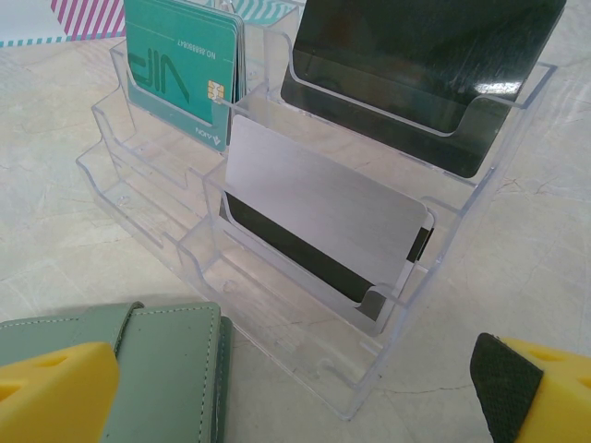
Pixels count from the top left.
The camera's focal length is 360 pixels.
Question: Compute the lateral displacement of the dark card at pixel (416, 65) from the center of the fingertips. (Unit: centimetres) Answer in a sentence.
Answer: Compared with the fingertips, the dark card at pixel (416, 65) sits off to the side by 3.9 centimetres right.

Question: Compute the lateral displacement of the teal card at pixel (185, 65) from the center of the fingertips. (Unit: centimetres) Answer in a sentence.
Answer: Compared with the fingertips, the teal card at pixel (185, 65) sits off to the side by 5.3 centimetres left.

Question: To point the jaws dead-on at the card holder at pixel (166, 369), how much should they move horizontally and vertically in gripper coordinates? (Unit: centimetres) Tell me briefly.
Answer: Move 4.9 centimetres left and 3.8 centimetres down.

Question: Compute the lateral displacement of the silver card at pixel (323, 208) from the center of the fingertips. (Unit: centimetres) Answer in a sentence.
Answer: Compared with the fingertips, the silver card at pixel (323, 208) sits off to the side by 1.0 centimetres right.

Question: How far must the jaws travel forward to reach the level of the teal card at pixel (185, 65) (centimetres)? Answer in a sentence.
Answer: The remaining forward travel before the fingers are even with the teal card at pixel (185, 65) is 11.9 centimetres.

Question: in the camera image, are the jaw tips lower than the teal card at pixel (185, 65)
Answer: Yes.

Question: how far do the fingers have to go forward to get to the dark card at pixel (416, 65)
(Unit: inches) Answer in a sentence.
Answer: Along the gripper's pointing direction, the dark card at pixel (416, 65) lies ahead of the fingertips by 2.4 inches.

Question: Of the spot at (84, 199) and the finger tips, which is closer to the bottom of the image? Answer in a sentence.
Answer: The finger tips are closer to the bottom edge than the spot at (84, 199).

